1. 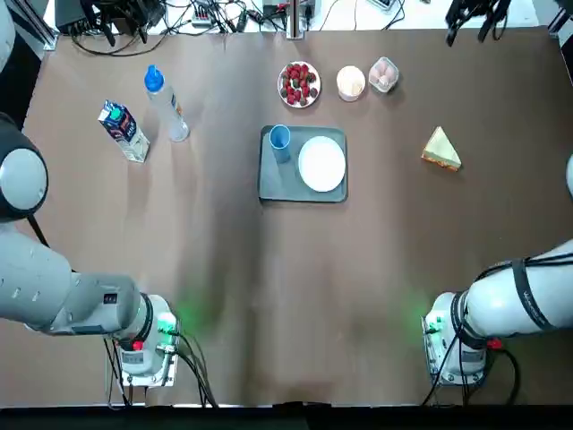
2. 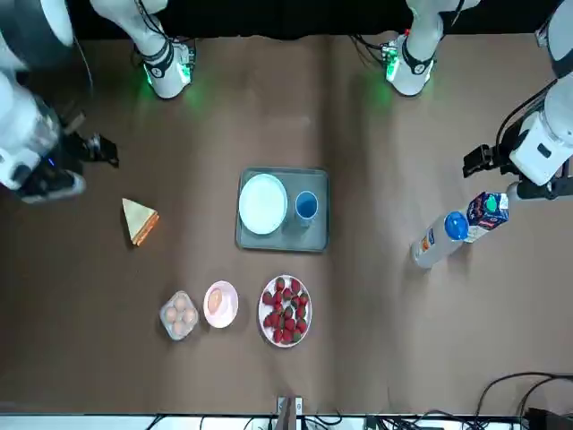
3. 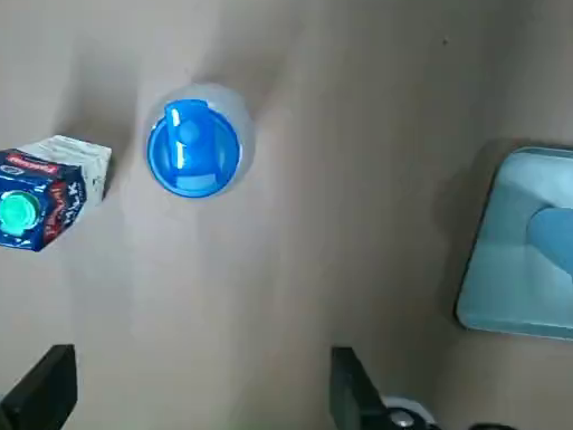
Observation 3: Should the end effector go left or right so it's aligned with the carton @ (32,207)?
left

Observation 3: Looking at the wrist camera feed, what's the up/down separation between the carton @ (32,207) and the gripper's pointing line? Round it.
3 cm up

